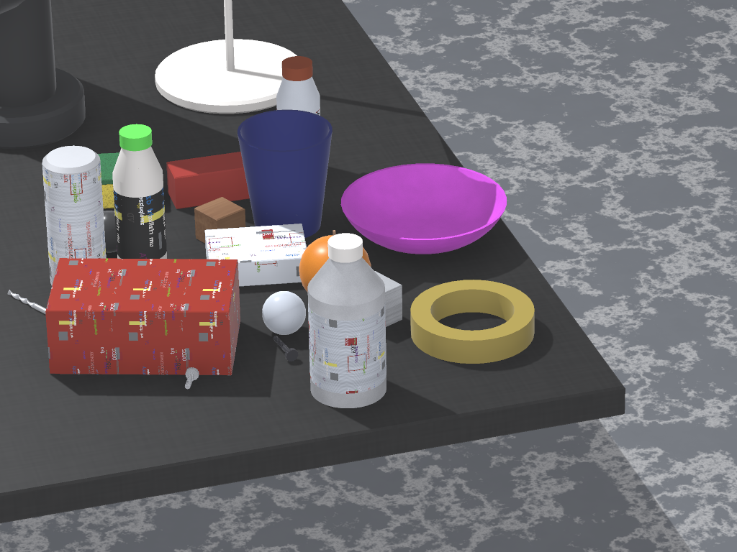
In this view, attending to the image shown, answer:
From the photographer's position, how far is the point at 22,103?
3478 millimetres

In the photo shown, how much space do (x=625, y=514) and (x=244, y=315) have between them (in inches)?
42.41

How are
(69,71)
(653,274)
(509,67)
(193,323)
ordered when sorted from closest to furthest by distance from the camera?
1. (193,323)
2. (69,71)
3. (653,274)
4. (509,67)

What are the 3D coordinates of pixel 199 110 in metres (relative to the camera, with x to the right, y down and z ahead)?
(-0.173, -0.170, 3.538)

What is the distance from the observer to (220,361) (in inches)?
120.68

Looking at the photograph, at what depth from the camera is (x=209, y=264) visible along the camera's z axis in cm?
311.9

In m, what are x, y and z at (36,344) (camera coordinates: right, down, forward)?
(-0.301, 0.062, 3.127)

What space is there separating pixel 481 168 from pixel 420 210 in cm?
160.3

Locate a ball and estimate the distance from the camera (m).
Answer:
(283,313), 3.110 m

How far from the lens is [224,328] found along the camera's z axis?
10.002 feet

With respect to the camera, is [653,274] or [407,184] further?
[653,274]

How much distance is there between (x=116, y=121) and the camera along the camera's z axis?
3.525m

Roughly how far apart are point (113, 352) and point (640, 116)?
2.122 meters

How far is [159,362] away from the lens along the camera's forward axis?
3.069 m

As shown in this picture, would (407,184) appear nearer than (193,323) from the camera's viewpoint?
No

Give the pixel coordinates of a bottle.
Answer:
(139,197)

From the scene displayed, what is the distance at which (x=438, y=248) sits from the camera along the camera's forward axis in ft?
10.585

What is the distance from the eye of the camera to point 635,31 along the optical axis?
17.488ft

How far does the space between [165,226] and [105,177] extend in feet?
0.448
